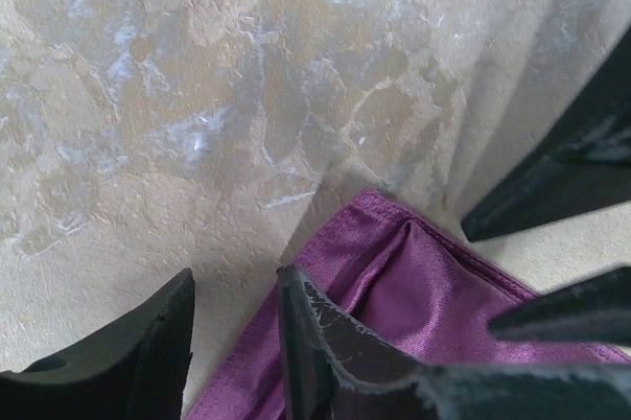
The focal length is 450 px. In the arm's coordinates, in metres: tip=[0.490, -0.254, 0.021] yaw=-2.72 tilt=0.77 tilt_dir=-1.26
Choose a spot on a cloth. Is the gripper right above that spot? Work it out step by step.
Cloth: pixel (394, 270)
Spot straight below the gripper: (242, 272)
Error right in the picture ~ 0.053 m
Error up in the picture ~ 0.000 m
Picture right, in the arm's axes = (cos(yaw), sin(yaw)) = (cos(-2.72), sin(-2.72)) = (-0.912, -0.409)
Picture up, in the arm's axes = (-sin(yaw), cos(yaw)) = (0.409, -0.912)
Move = error right * picture right + error up * picture up = 0.053 * (-0.912, -0.409) + 0.000 * (0.409, -0.912) = (-0.048, -0.022) m
New position = tip + move = (0.490, -0.254) + (-0.048, -0.022) = (0.442, -0.276) m
Distance to move = sqrt((-0.048)**2 + (-0.022)**2) = 0.053 m
Lined up (within 0.02 m)? 0.053 >= 0.02, so no
